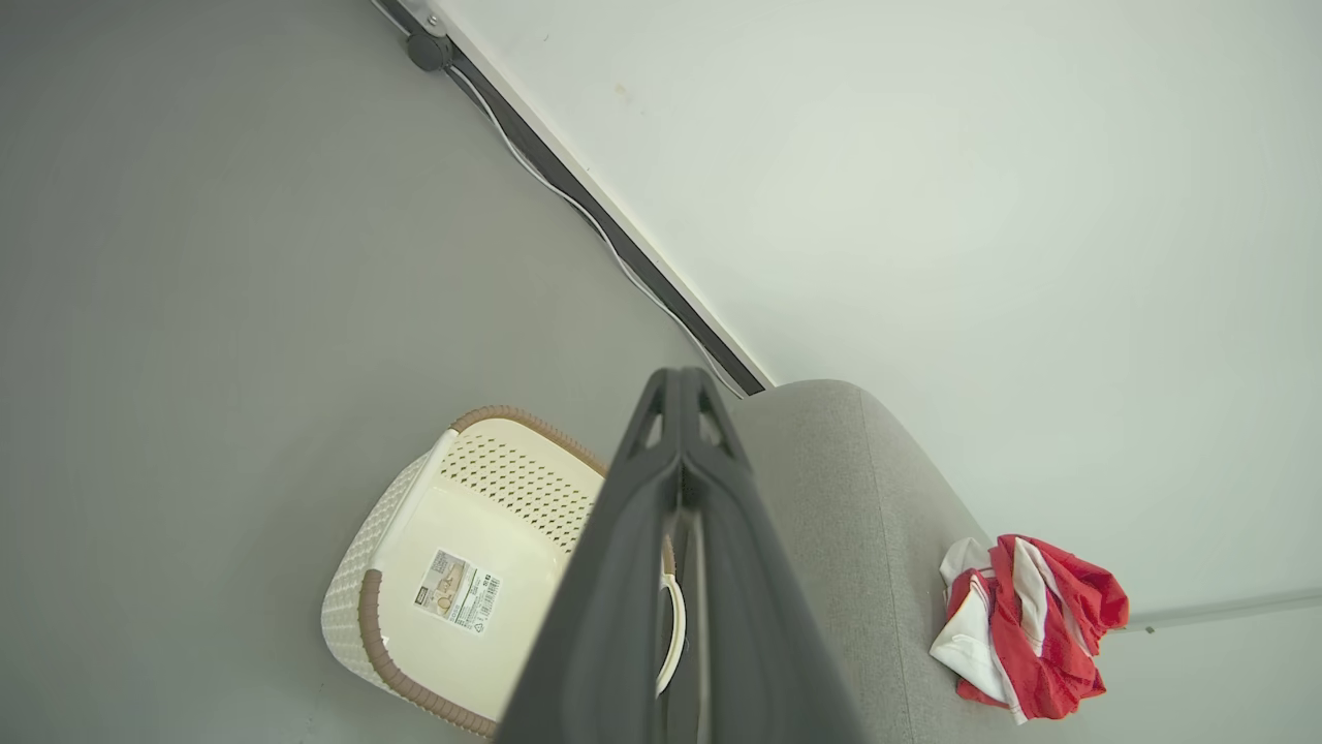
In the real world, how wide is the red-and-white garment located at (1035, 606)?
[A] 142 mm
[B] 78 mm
[A]
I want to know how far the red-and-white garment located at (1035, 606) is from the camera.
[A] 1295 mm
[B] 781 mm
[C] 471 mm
[C]
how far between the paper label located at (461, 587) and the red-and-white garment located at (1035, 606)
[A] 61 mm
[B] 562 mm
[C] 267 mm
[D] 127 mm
[B]
